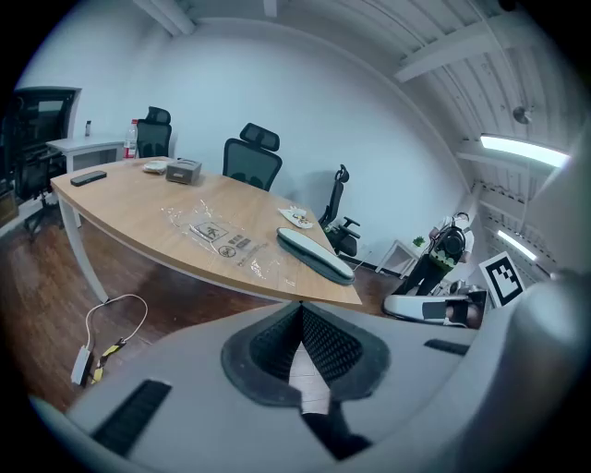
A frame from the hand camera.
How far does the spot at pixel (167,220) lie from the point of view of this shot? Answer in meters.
0.281 m
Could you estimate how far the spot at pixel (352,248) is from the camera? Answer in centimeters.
150.4 cm
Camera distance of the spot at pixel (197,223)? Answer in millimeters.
330 mm
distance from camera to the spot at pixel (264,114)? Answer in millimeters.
1263 mm
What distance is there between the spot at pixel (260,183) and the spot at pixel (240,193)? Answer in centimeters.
60.2 cm
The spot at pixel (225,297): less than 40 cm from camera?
no
